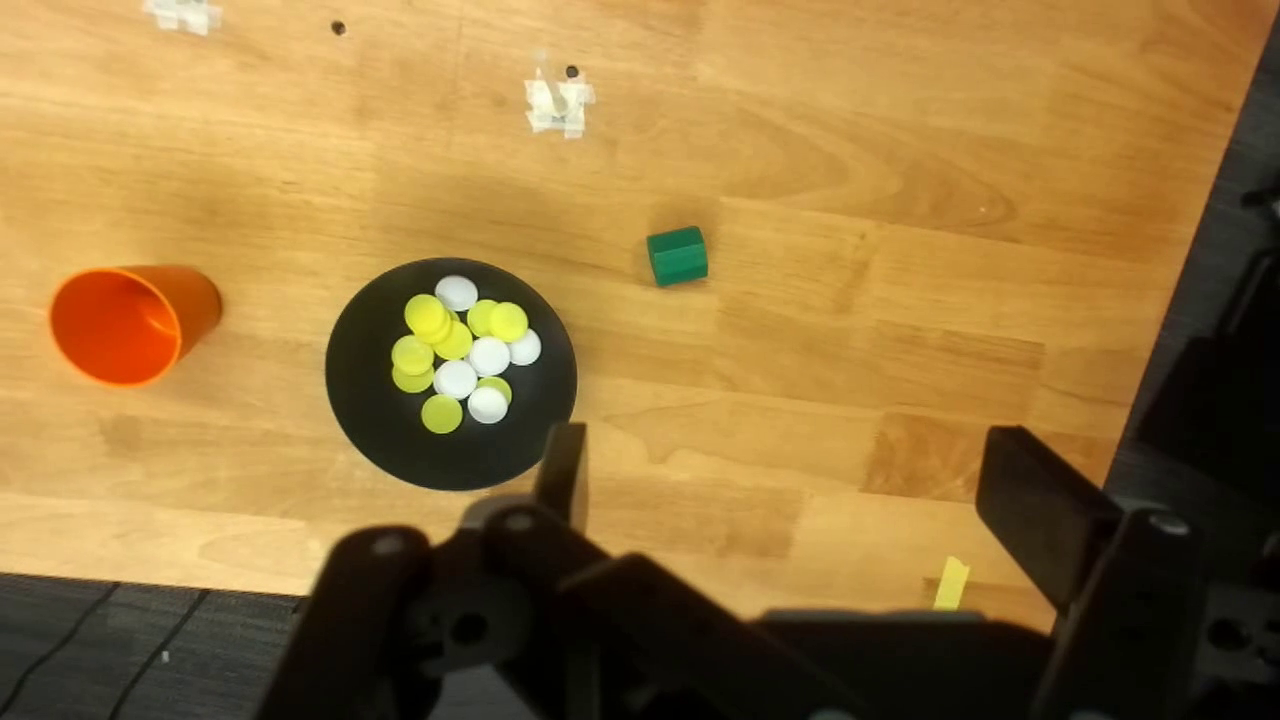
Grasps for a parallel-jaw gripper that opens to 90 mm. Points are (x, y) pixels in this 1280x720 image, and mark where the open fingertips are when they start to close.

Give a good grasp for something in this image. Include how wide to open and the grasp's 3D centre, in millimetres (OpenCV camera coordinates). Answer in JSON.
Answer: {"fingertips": [[635, 263], [712, 244]], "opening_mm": 60, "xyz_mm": [23, -83, 552]}

